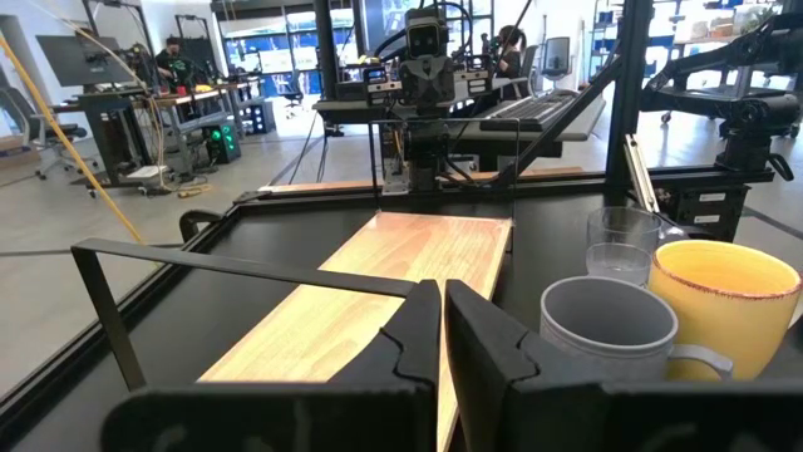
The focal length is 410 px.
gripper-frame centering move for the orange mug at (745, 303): 8.2 inches to the right, 3.0 inches down
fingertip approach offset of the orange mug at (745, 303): 5.1 inches
